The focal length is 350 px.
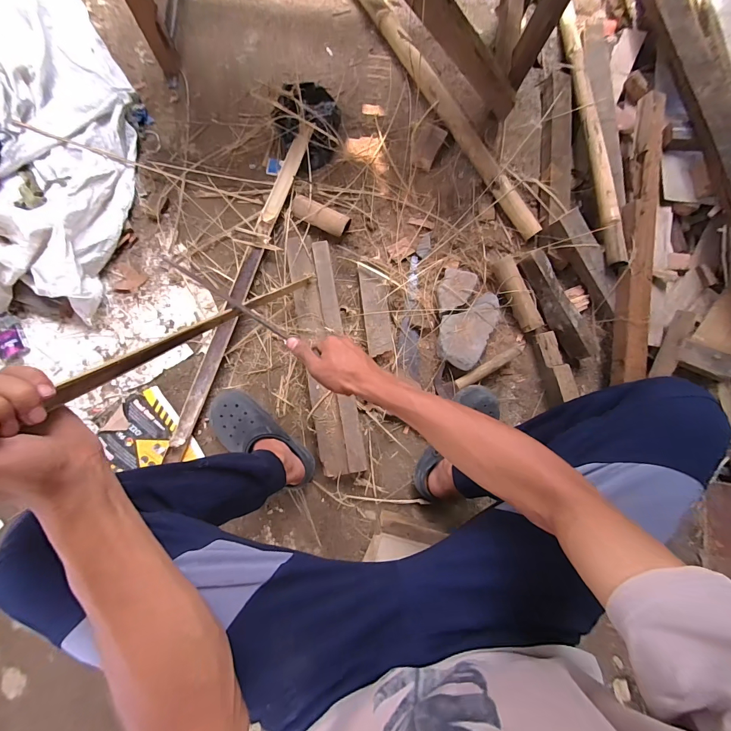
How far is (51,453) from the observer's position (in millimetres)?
238

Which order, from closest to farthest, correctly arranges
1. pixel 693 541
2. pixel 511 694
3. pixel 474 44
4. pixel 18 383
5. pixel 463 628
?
pixel 18 383, pixel 511 694, pixel 463 628, pixel 474 44, pixel 693 541

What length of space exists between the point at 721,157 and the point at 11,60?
5.194ft

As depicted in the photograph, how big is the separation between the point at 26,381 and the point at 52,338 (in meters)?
0.758

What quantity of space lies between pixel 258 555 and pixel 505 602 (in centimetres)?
27.1

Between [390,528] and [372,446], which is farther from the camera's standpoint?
[372,446]

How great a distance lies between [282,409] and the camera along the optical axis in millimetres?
825

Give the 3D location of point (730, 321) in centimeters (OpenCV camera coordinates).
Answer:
(85.2, -10.4, 80.7)

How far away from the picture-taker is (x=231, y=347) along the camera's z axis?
32.84 inches

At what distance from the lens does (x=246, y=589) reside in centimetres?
36.1

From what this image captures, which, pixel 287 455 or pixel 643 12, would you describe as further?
pixel 643 12

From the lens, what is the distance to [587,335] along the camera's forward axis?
2.562 feet

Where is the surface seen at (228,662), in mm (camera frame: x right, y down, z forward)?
(-124, 268, 311)

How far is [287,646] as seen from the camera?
1.225 feet

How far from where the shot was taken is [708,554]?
808 millimetres

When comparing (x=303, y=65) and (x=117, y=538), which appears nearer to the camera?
(x=117, y=538)

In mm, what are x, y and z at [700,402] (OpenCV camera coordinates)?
(360, 40, 371)

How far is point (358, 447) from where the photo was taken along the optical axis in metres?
0.764

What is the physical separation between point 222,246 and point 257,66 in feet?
1.594

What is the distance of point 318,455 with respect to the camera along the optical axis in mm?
790

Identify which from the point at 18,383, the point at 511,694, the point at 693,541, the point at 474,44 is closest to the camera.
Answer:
the point at 18,383

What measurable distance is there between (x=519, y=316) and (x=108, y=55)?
1.185 meters

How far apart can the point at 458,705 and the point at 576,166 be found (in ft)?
3.718
